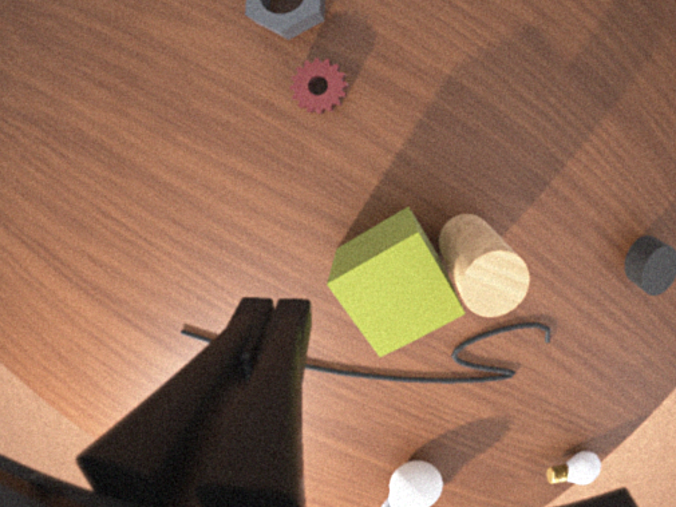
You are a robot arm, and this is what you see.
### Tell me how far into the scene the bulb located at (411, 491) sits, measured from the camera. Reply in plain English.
From the lens, the bulb located at (411, 491) is about 25.1 cm away.

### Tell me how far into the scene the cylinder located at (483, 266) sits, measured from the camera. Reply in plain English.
From the lens, the cylinder located at (483, 266) is about 15.6 cm away.

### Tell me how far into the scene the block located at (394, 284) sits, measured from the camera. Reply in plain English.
From the lens, the block located at (394, 284) is about 17.7 cm away.

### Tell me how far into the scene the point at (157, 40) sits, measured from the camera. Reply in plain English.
From the lens, the point at (157, 40) is about 18.9 cm away.

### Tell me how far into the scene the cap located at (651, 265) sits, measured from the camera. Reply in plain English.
From the lens, the cap located at (651, 265) is about 18.6 cm away.

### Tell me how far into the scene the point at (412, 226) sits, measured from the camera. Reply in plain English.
From the lens, the point at (412, 226) is about 17.7 cm away.

